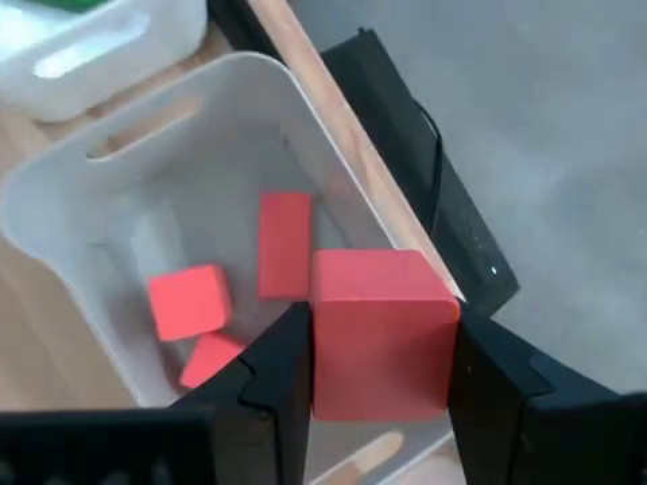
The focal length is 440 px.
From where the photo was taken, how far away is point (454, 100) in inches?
45.71

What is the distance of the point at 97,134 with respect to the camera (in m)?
0.19

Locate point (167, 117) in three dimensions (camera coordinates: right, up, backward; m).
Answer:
(-0.086, 0.069, -0.244)

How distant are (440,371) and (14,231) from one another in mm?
182

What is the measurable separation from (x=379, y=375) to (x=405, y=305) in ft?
0.05

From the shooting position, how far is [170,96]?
7.57 inches

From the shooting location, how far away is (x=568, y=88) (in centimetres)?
119.7

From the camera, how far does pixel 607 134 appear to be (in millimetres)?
1203

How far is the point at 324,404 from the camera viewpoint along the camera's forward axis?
0.09 m

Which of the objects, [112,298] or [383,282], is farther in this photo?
[112,298]

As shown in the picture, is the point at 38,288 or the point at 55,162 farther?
the point at 38,288

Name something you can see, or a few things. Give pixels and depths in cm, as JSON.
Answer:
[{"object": "salmon-pink cube", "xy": [380, 346], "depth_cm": 8.8}]

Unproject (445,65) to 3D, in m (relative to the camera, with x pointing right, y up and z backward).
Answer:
(0.327, 0.475, -1.163)

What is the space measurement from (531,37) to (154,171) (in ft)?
4.17

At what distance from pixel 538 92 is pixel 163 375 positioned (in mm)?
1256

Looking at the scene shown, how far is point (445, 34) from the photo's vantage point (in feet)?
3.83

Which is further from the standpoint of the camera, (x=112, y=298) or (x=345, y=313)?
(x=112, y=298)

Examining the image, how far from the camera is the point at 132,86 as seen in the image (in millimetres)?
270
